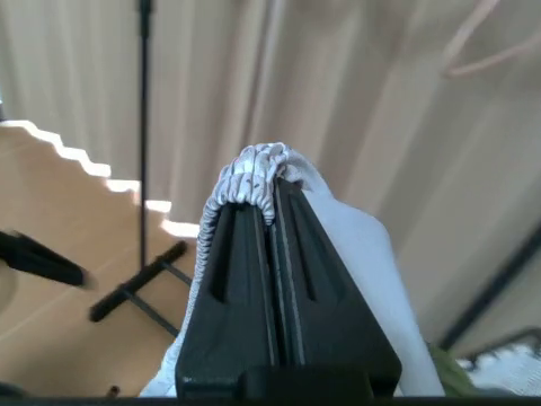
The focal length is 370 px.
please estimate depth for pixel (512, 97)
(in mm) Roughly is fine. 687
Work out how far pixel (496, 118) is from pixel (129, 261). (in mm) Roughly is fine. 999
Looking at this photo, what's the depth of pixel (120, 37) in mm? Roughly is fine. 929
